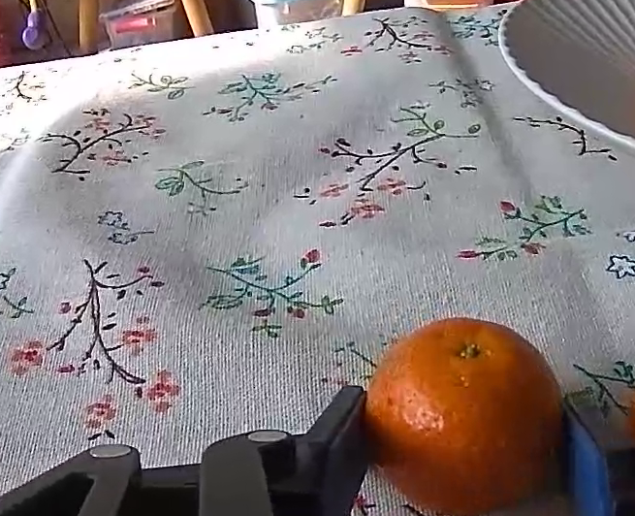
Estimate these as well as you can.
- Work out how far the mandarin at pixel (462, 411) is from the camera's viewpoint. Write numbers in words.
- twelve centimetres
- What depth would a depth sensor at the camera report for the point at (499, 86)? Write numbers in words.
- thirty centimetres
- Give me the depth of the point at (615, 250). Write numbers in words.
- twenty centimetres
